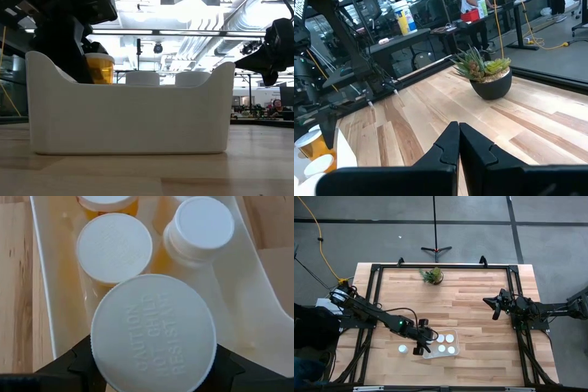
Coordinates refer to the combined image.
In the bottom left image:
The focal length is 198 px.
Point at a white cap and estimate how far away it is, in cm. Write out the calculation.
Pixel: (153, 337)
Edges: (91, 339), (216, 339)
Size in the image = 216 - 91 = 125 px
Actual size ≈ 4.8 cm
Distance = focal length * actual size / size in the image = 198 * 4.8 / 125 = 7.6 cm
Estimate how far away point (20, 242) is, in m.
0.198
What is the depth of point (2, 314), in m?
0.182
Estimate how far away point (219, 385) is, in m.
0.066
